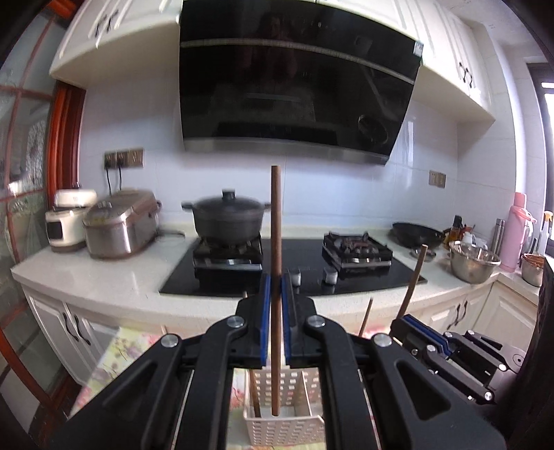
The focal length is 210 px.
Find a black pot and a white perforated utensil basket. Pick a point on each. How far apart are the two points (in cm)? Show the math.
Black pot: pixel (228, 219), depth ~ 58.8 cm
White perforated utensil basket: pixel (298, 397), depth ~ 23.5 cm
Offset across the image ~ 31.5 cm
Depth offset = 58.8 - 23.5 = 35.3 cm
Straight-line distance = sqrt(offset across the image**2 + depth offset**2) = sqrt(31.5**2 + 35.3**2) = 47.3 cm
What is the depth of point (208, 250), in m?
0.62
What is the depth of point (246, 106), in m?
0.69
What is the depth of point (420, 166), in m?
1.01
